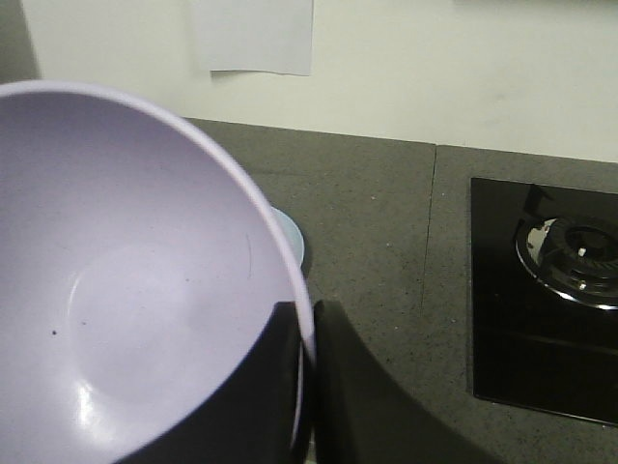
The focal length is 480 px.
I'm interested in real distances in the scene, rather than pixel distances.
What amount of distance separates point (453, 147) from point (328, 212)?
9.86 inches

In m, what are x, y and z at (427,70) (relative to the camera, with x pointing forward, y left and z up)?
(0.832, -0.207, 0.253)

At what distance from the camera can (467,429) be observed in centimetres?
45.4

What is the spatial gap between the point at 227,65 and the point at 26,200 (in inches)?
31.29

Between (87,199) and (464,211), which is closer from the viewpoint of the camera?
(87,199)

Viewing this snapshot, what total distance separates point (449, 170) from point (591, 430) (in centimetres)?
42.2

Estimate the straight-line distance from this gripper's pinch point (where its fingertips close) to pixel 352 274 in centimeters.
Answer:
55.0

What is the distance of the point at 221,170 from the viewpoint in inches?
5.73

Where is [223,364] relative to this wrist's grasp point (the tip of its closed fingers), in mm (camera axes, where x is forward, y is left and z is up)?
(43, 29, -20)

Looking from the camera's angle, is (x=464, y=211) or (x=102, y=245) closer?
(x=102, y=245)

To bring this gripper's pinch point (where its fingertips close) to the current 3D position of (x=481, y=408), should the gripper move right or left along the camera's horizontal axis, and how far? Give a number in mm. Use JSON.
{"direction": "right", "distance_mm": 169}

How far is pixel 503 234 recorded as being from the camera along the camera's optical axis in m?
0.658

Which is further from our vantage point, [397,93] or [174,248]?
[397,93]

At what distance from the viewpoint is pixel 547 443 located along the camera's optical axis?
0.440 metres

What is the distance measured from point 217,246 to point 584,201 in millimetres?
696

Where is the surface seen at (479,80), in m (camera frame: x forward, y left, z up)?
(0.747, -0.266, 0.211)

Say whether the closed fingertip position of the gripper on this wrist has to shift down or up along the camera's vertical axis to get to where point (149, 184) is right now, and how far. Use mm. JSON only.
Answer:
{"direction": "up", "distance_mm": 41}

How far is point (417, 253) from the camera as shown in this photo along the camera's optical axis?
637 mm

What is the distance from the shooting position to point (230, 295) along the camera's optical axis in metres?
0.163

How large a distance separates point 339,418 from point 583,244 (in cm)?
63.4

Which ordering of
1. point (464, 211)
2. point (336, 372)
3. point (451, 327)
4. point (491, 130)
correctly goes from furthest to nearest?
point (491, 130) → point (464, 211) → point (451, 327) → point (336, 372)

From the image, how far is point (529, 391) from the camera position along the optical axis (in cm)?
47.9

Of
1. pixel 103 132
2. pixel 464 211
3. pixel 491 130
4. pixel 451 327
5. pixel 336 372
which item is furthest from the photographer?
pixel 491 130

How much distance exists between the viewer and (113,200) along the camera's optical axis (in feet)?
0.547

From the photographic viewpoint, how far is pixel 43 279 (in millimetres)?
174

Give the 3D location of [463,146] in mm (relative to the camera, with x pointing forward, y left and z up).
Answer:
(822, -266, 120)

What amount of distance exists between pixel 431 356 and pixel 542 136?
460mm
